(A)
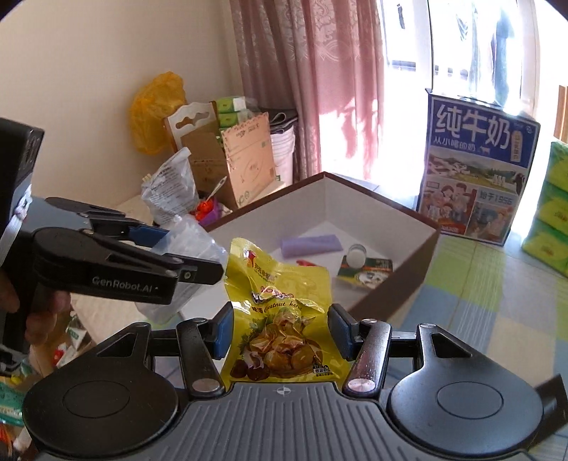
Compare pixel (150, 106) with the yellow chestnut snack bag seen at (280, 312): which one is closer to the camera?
the yellow chestnut snack bag seen at (280, 312)

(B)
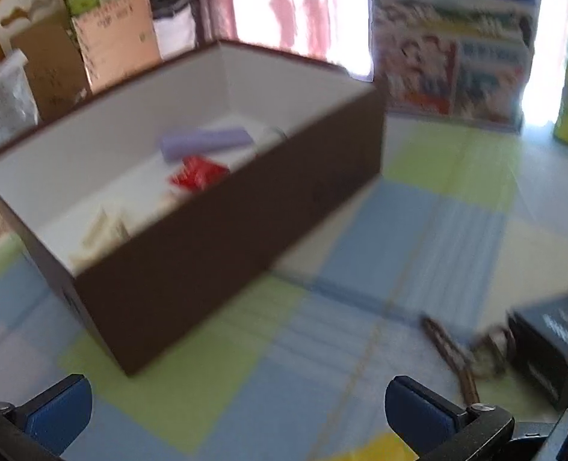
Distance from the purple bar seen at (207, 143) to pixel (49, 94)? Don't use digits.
thirty-five inches

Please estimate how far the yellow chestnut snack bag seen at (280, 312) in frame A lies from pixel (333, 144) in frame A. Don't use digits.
sixty-two inches

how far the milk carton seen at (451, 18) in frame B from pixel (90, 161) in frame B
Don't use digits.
eighteen inches

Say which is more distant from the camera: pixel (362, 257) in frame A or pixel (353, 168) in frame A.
pixel (353, 168) in frame A

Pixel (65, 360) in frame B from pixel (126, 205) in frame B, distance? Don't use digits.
eight inches

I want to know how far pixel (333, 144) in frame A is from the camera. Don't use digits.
sixty-one inches

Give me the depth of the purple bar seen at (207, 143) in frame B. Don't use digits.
twenty-one inches

